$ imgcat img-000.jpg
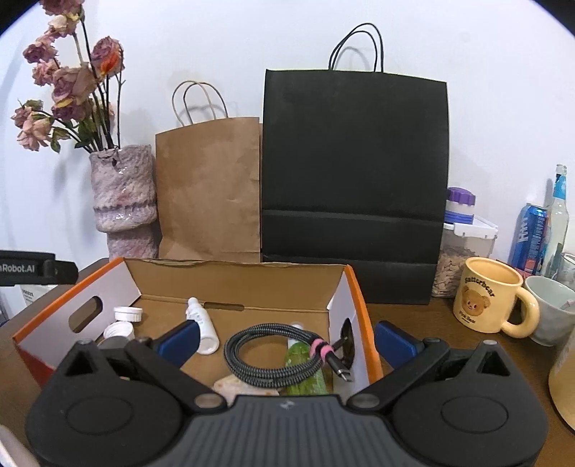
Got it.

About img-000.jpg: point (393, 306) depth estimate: 0.369 m
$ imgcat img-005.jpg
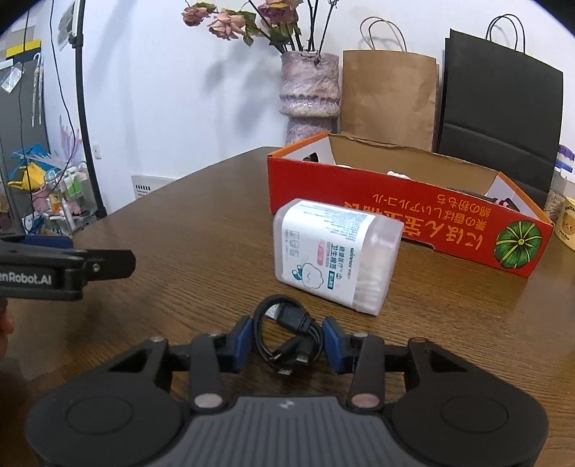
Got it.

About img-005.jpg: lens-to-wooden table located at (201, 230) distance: 0.291 m
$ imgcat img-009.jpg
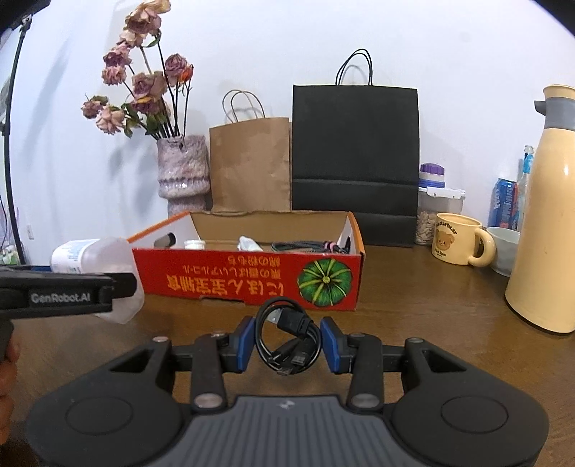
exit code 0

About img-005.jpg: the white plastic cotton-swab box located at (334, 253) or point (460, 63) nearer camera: the white plastic cotton-swab box located at (334, 253)
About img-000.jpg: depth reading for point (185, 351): 0.108 m
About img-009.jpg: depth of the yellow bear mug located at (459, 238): 0.407 m
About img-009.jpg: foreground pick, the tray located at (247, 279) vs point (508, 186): the tray located at (247, 279)
